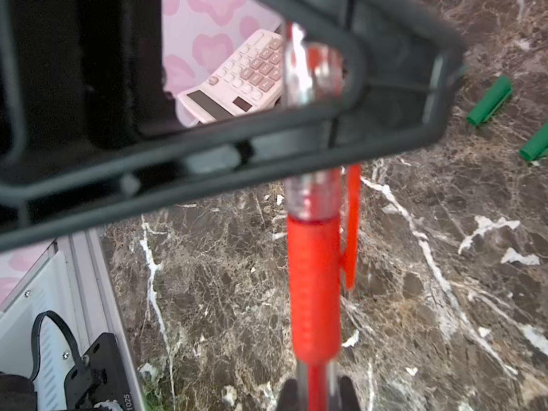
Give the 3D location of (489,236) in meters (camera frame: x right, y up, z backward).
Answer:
(0.151, -0.020, -0.222)

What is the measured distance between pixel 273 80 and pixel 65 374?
383 mm

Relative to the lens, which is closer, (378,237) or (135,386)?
(378,237)

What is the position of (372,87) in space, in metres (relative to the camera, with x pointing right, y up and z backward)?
(0.014, 0.015, -0.045)

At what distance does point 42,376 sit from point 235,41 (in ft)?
1.558

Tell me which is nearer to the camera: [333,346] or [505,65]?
[333,346]

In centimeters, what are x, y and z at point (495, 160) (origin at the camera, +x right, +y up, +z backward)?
(16.7, 3.1, -23.5)

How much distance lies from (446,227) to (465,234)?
14 mm

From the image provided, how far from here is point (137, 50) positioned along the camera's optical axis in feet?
0.238

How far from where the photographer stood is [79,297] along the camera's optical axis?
1.538 ft

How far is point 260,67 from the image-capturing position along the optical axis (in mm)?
404

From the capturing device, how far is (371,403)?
23.4cm

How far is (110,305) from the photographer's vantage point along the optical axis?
430 millimetres

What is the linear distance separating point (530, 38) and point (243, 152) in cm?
31.7

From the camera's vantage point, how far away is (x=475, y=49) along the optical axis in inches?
10.77

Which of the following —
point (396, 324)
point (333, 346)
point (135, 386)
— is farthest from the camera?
point (135, 386)

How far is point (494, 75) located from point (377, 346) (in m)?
0.224

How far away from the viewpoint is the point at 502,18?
26.8cm

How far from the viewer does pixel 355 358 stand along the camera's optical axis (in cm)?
25.0

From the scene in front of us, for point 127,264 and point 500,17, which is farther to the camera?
point 127,264

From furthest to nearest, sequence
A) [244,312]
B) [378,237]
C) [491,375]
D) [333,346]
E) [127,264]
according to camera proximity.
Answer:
[127,264] → [244,312] → [378,237] → [491,375] → [333,346]

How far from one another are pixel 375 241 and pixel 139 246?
11.80 inches

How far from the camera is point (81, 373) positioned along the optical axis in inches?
15.28
